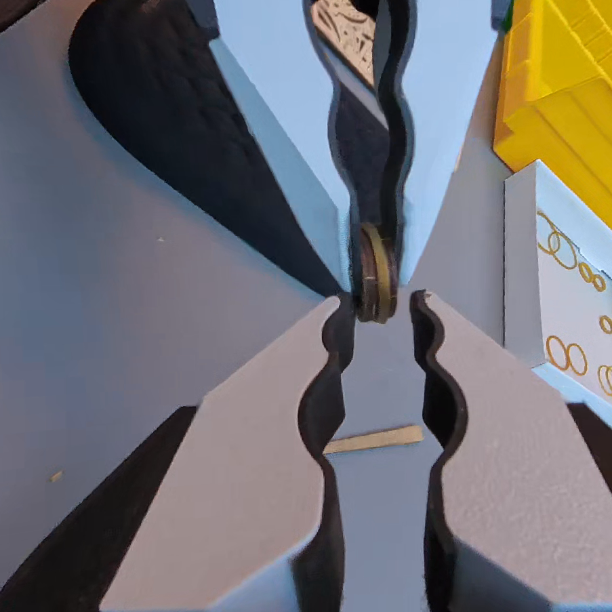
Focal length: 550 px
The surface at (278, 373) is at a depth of 0.104 m.
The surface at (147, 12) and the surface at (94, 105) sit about 0.050 m from each other.
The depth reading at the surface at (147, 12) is 0.257 m.
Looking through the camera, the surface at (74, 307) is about 0.209 m away.
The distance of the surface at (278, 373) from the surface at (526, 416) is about 0.046 m.
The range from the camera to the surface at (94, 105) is 0.241 m.
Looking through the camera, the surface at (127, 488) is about 0.083 m away.
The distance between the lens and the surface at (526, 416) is 0.086 m.
